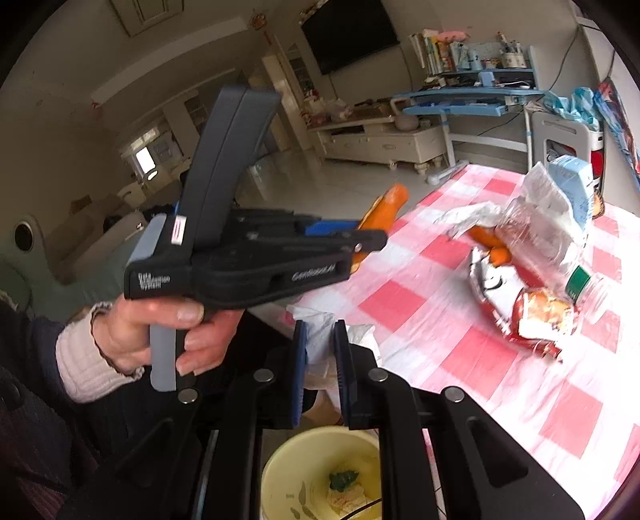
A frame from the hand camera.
Q: Which one is deeper in the image, point [396, 222] or point [390, 114]?
A: Point [390, 114] is the more distant one.
Q: Which one is deeper in the image, point [365, 199] or point [273, 191]?
A: Point [273, 191] is the more distant one.
Q: Which one is deeper in the image, point [413, 133] or point [307, 69]?
A: Point [307, 69] is the more distant one.
Q: Depth estimate for point [406, 362], please.
A: Close to 0.19m.
